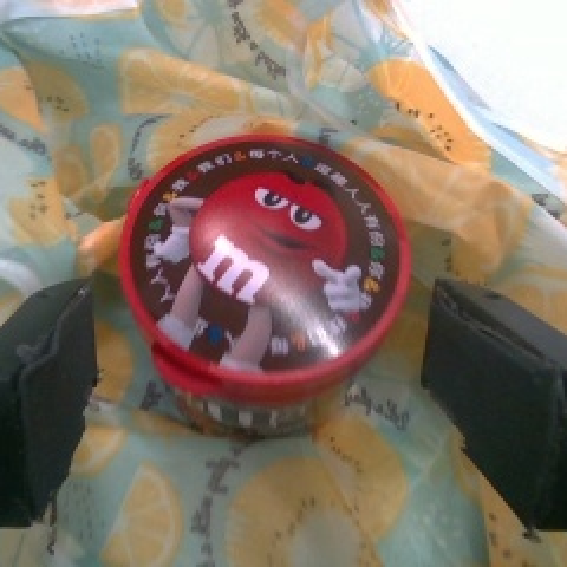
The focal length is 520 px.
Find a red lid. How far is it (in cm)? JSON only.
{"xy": [263, 253], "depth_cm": 11.0}
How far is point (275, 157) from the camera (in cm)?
12.4
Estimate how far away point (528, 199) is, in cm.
10.9
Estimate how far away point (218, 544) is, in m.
0.131
